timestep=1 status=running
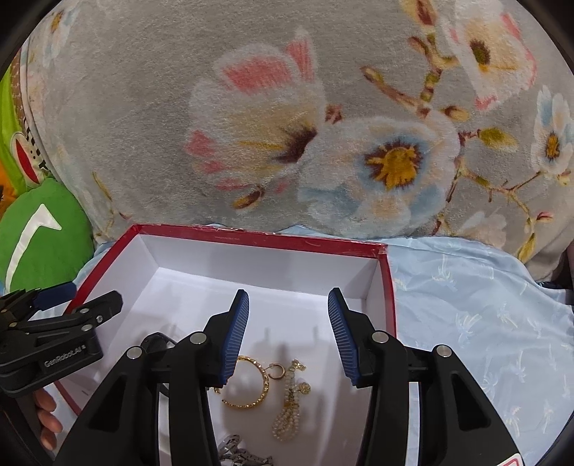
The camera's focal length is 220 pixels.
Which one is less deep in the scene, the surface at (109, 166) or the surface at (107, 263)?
surface at (107, 263)

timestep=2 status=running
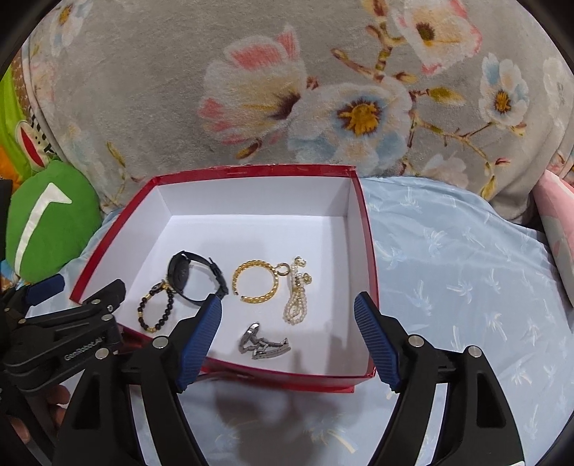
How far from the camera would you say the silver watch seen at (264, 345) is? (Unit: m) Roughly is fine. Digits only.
0.21

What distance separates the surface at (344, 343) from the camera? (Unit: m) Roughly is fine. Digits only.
0.21

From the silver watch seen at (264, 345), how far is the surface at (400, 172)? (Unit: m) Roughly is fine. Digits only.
0.40

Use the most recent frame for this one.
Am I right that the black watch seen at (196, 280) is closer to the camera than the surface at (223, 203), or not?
Yes.

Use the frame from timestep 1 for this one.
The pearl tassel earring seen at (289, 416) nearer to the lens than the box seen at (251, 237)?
Yes.

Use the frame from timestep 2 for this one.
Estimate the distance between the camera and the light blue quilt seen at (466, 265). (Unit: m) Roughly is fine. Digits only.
0.27

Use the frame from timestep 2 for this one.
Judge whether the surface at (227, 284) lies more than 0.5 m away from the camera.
No.

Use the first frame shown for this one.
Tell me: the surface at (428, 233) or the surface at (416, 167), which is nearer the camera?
surface at (416, 167)

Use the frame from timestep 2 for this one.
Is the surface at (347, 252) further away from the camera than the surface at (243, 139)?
No.

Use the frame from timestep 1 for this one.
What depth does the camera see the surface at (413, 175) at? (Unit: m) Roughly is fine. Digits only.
0.24

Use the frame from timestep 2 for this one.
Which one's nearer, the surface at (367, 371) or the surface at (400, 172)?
surface at (367, 371)

